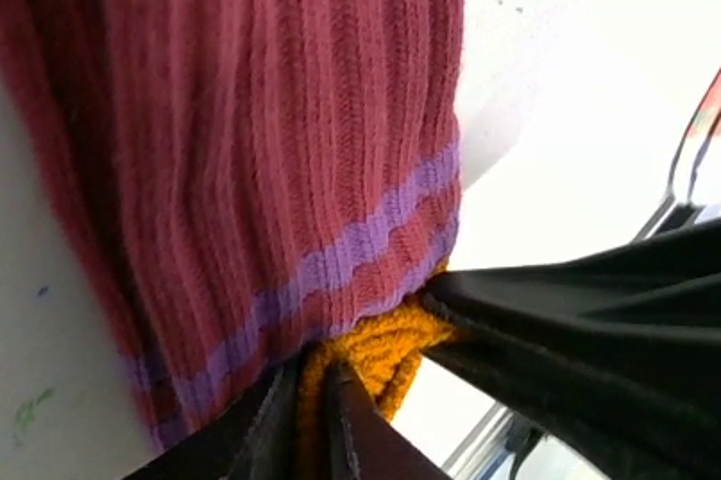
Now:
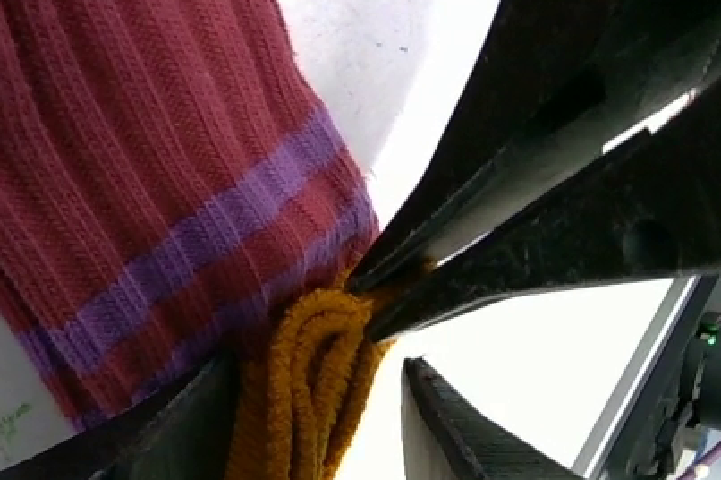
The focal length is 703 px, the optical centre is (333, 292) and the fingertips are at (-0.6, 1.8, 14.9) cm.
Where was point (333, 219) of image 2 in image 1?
[426, 247]
